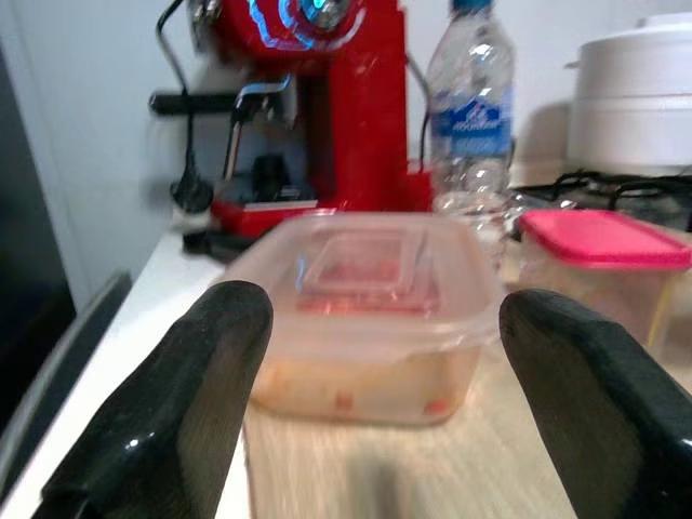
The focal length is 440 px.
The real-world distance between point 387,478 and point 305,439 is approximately 4.0 centimetres.
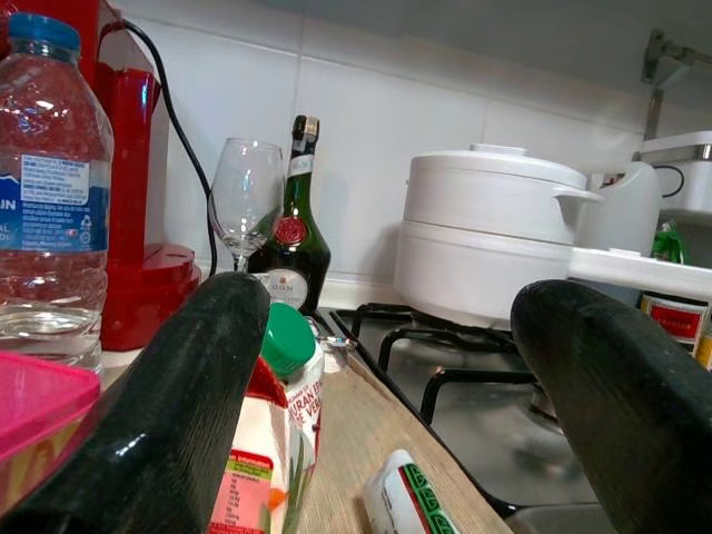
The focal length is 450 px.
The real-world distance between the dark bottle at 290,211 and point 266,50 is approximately 21.9 centimetres.
